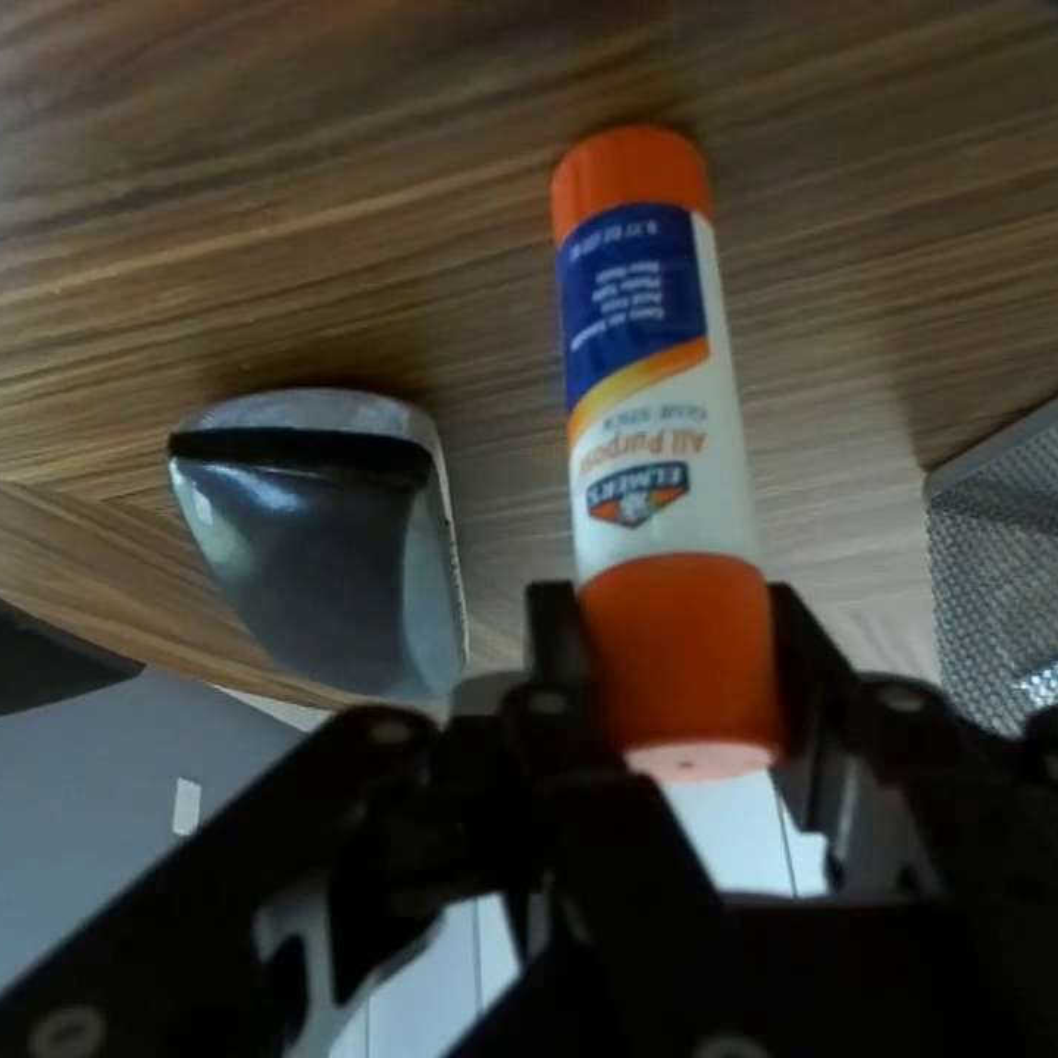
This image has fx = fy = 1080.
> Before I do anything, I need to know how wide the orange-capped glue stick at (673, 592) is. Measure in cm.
I'd estimate 2.6 cm.
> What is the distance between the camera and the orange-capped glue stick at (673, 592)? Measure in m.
Close to 0.148 m.
